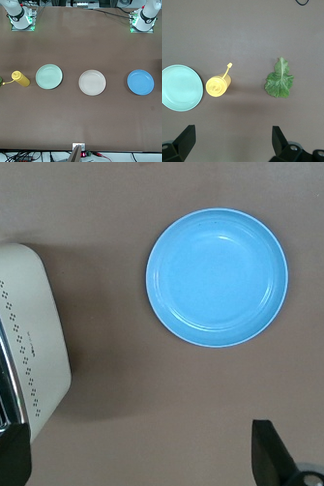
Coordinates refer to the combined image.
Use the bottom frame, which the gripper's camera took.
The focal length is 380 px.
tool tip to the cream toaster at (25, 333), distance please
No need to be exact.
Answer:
approximately 32 cm
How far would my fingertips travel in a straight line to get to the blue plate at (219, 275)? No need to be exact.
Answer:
approximately 40 cm
